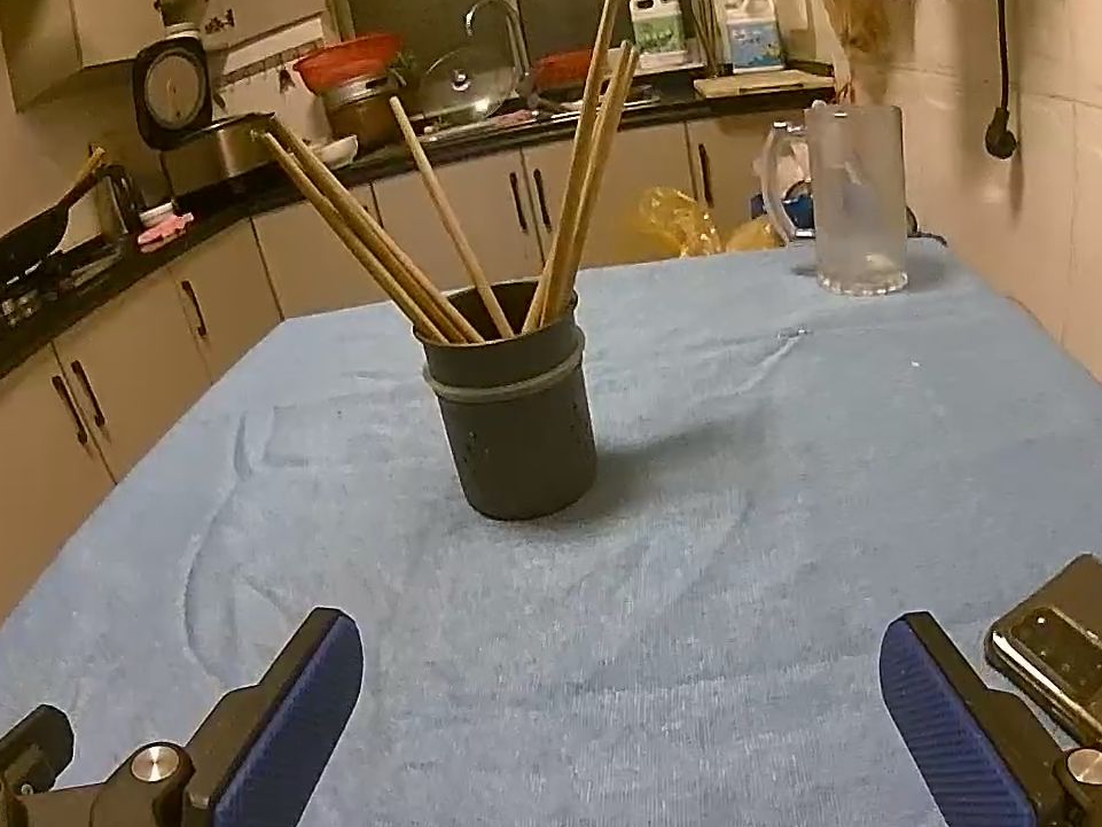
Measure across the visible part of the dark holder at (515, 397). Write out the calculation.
Actual size ≈ 7.1 cm
Edge pixels: (448, 440), (586, 397)
Apparent size = √((586 − 448)² + (440 − 397)²) = 145 px
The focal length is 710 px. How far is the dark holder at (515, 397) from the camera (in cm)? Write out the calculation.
Distance = focal length × actual size ÷ apparent size = 710 × 7.1 ÷ 145 = 34.8 cm
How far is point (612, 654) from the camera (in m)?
0.267
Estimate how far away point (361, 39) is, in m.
1.630
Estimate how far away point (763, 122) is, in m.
1.418
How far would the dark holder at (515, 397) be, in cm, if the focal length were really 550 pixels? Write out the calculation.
Distance = focal length × actual size ÷ apparent size = 550 × 7.1 ÷ 145 = 26.9 cm
